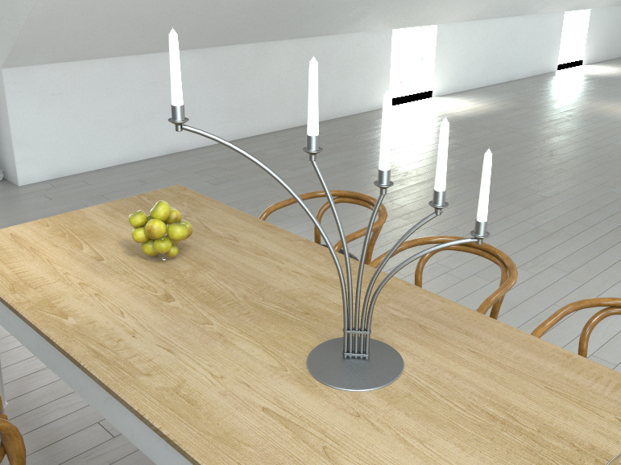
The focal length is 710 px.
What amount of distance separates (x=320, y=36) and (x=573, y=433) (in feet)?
20.5

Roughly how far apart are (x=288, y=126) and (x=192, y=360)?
567 cm

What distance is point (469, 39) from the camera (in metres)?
9.18

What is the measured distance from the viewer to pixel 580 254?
14.9 ft

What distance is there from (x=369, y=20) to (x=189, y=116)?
7.55 ft

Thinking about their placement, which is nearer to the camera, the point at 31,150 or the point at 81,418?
the point at 81,418

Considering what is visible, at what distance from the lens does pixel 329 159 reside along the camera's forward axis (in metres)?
6.42

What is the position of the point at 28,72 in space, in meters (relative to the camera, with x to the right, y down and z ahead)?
(-2.11, -1.20, 5.46)

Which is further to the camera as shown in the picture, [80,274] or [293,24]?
[293,24]

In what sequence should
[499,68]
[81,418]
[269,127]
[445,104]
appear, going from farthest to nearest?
[499,68] > [445,104] > [269,127] > [81,418]

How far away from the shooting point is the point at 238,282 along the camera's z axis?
93.8 inches

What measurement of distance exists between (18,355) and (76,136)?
2832 millimetres

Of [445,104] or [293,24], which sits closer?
[293,24]

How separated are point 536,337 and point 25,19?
4.12m

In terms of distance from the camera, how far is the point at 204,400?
1790 mm

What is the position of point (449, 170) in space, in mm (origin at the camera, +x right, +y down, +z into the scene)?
(1219, -546, 6177)

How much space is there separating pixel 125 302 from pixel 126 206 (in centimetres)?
87

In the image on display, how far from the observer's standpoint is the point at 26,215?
5.11 meters

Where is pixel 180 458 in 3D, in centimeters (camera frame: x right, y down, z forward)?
(-31, 54, 174)

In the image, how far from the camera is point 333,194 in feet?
11.4

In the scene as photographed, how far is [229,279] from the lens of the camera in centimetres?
241

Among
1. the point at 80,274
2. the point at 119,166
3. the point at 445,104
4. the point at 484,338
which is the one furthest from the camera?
the point at 445,104

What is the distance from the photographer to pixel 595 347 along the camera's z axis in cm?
350
